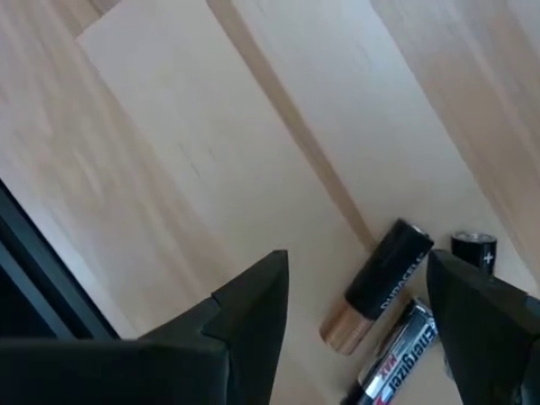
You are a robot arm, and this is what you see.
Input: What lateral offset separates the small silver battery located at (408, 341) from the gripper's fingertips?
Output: 19 mm to the right.
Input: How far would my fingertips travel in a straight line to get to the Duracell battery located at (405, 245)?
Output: Approx. 18 mm.
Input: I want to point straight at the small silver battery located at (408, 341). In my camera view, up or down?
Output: Down.
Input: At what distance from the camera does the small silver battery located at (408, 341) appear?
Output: Approx. 124 mm.
